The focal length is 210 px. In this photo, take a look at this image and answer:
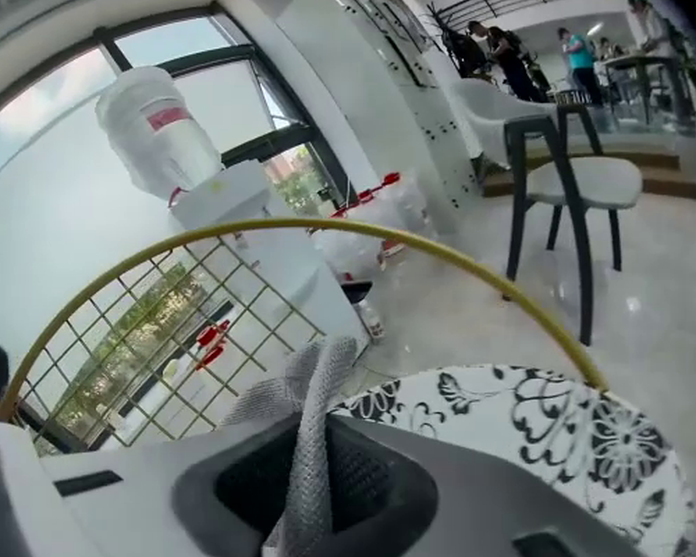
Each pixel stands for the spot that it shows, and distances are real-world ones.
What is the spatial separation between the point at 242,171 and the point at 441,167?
1.187m

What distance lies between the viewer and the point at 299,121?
1378mm

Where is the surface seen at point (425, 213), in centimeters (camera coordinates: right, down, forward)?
(48.7, -41.0, 131.9)

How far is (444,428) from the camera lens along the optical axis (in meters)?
0.142

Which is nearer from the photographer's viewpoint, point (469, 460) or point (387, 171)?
point (469, 460)

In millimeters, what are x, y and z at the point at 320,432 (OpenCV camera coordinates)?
(-10, 69, 79)

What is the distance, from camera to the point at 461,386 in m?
0.154

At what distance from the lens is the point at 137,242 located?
2.619ft

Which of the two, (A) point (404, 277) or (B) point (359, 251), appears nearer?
(B) point (359, 251)

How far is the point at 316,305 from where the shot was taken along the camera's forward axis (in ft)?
2.341

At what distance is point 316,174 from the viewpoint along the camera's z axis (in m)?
1.644

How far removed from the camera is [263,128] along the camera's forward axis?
130.7 cm

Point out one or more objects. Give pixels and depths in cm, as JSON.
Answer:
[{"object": "grey cloth", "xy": [302, 369], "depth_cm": 10.5}]

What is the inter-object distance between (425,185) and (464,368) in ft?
4.481

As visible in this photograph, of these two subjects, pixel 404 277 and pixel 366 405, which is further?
pixel 404 277

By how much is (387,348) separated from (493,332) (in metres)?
0.415

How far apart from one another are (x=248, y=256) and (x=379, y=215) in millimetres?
771

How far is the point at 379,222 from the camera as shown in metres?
1.126
